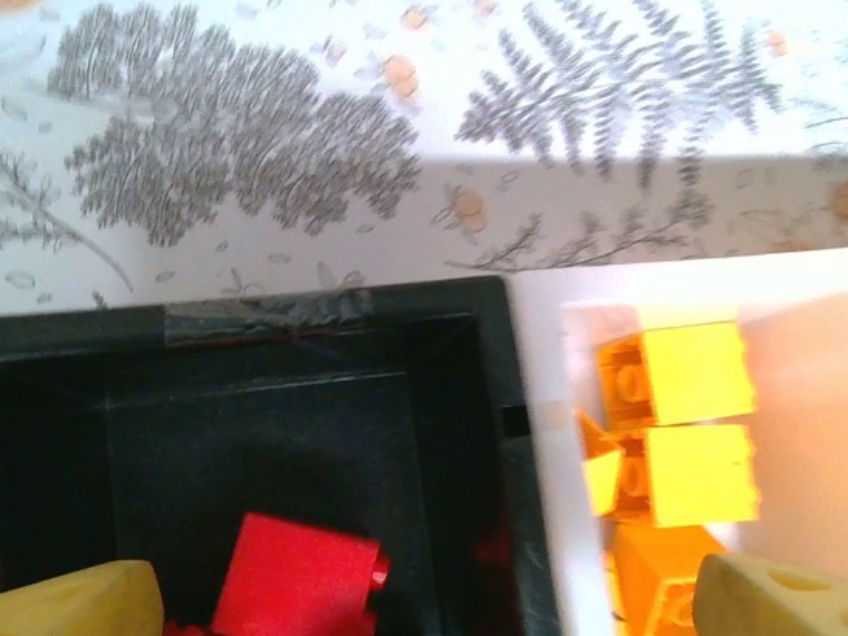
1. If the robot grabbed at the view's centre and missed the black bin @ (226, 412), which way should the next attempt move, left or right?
left
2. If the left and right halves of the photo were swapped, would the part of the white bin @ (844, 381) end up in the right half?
no
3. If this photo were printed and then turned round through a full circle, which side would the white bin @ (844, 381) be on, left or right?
right
